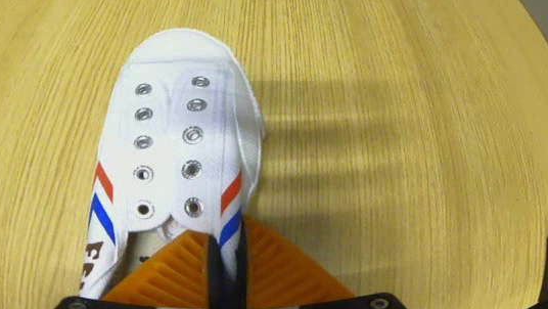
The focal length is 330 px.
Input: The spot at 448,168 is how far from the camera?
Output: Maybe 197 mm.
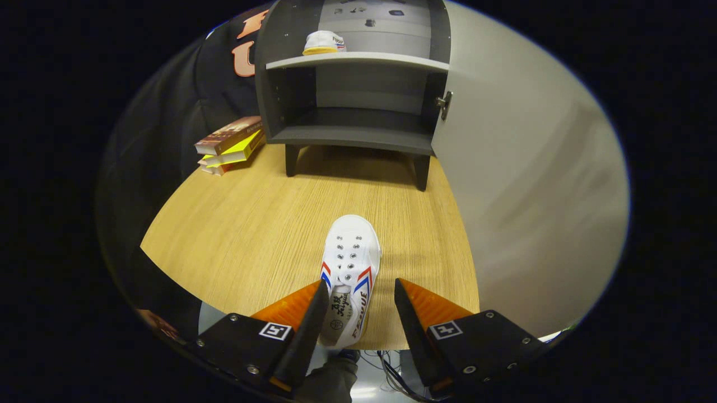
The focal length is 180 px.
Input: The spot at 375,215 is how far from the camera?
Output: Maybe 332 mm.
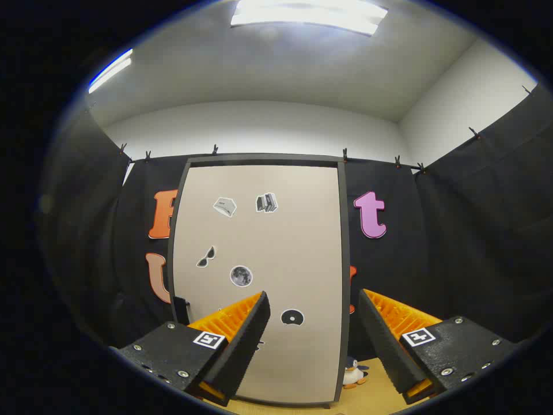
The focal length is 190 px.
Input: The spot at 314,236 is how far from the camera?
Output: Maybe 345 mm.
